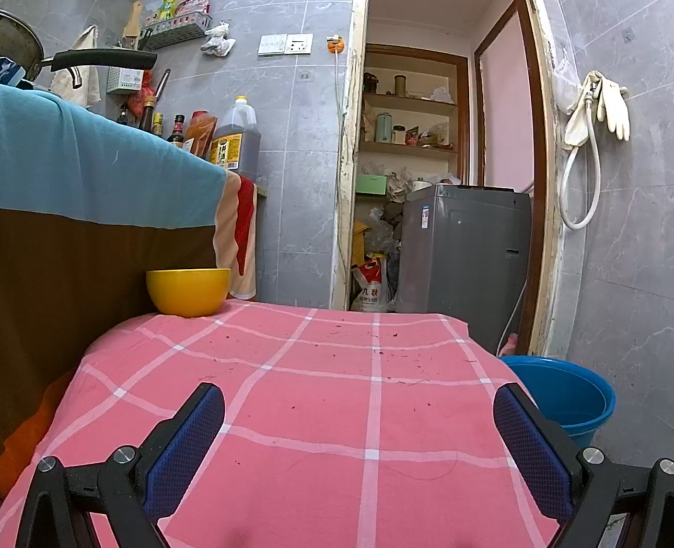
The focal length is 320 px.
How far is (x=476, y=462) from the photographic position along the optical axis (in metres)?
0.17

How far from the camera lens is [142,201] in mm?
337

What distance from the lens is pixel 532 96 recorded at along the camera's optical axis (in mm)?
914

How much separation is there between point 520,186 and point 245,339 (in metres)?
1.53

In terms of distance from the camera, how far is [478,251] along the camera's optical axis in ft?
4.09

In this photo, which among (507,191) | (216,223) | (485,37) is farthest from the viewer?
(485,37)

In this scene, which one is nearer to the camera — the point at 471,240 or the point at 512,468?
the point at 512,468

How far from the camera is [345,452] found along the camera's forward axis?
0.18 metres

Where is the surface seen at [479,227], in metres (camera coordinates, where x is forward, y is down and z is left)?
(1.233, -0.199, -0.590)

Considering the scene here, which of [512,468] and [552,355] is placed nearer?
[512,468]

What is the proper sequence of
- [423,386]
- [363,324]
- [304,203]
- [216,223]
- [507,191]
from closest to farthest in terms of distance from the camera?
[423,386]
[363,324]
[216,223]
[304,203]
[507,191]

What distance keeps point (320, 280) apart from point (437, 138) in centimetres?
167.8

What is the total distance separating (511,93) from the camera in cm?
136.8

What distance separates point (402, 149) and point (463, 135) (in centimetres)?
44.5

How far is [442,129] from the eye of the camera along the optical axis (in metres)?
2.08

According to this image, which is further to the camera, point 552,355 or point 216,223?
point 552,355

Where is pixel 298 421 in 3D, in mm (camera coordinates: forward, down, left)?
(211, 104, 28)

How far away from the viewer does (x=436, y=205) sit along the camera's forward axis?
121.5 cm

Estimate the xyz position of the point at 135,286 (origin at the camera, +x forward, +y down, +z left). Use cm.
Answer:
(38.1, 1.3, 28.0)

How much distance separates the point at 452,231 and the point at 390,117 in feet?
4.03

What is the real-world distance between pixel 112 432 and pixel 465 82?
2.53 m

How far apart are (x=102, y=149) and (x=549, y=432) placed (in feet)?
1.21

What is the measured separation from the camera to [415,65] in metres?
1.98
